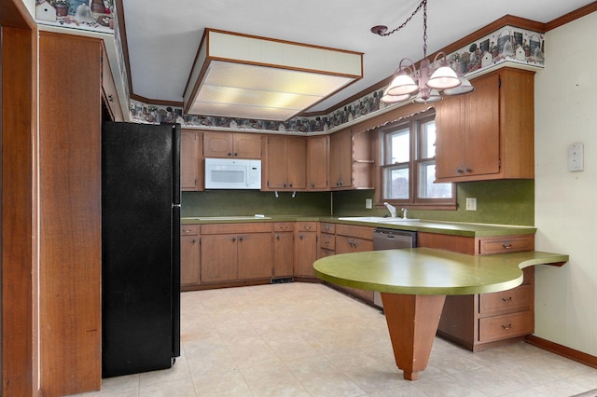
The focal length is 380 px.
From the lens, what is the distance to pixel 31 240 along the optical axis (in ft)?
6.59

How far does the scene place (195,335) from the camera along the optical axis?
313 cm

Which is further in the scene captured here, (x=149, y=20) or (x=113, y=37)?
(x=149, y=20)

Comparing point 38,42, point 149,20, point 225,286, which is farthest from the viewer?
point 225,286

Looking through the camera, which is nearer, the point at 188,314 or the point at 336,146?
the point at 188,314

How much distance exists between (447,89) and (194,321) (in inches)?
110

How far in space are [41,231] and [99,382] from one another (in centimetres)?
94

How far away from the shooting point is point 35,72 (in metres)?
2.08

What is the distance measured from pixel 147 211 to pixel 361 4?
1.95 metres

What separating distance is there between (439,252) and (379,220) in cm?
143

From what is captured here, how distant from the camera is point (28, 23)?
1.96 meters

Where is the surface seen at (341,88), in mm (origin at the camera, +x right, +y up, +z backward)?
(410, 1035, -3611)

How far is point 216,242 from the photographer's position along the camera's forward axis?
471cm

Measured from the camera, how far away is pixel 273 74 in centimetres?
318

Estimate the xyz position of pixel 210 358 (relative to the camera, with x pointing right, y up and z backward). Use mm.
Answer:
(-616, -1118, -2672)

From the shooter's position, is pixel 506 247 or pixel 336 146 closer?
pixel 506 247

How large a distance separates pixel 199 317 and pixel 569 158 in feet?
10.8

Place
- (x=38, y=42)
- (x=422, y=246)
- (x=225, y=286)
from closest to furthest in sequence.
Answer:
(x=38, y=42), (x=422, y=246), (x=225, y=286)

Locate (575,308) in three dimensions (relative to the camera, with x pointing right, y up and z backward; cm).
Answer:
(192, -76, -266)

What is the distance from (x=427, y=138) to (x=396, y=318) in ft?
7.98

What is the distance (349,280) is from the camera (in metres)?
1.75

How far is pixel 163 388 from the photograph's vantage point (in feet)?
7.40

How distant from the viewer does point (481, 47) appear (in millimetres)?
2916
